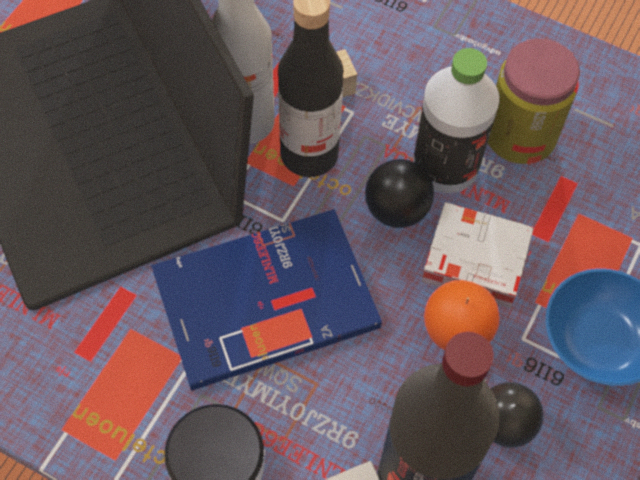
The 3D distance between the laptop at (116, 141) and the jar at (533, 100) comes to 16.3 in.
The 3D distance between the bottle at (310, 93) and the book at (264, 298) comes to 7.7 in.
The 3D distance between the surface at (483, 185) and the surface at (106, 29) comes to 17.1 in.
